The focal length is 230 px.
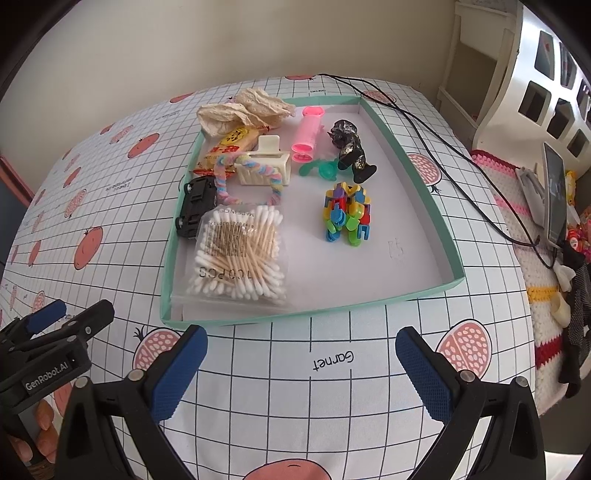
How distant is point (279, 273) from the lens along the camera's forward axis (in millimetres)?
169

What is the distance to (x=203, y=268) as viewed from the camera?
154 millimetres

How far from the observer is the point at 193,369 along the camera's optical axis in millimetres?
85

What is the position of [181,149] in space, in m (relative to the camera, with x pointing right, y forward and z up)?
(-0.179, 0.281, 0.168)

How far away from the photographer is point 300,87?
35.4cm

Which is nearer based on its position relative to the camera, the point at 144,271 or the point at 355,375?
the point at 355,375

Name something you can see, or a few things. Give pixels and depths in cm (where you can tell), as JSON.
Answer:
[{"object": "shallow tray", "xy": [410, 229], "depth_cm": 19.6}, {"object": "cable", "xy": [461, 155]}, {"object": "hair clip", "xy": [263, 177]}, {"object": "cotton swab bag", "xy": [240, 254], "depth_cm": 15.8}, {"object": "toy car", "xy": [195, 206], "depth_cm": 19.0}, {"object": "figurine", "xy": [351, 149], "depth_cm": 19.3}]

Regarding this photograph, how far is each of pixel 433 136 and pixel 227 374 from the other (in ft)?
1.32

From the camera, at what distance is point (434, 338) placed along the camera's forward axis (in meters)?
0.15

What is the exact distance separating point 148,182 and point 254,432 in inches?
12.68

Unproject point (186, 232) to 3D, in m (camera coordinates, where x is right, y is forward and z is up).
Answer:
(-0.097, 0.178, 0.024)

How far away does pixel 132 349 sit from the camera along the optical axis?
15.9cm

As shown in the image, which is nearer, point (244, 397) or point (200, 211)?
point (244, 397)

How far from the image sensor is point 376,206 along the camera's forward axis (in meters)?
0.21

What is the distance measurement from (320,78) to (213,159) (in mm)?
359

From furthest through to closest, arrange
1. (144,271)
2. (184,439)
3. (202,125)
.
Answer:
(202,125)
(144,271)
(184,439)

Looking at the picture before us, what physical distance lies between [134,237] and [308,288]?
0.21m

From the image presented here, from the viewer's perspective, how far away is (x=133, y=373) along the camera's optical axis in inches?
2.36
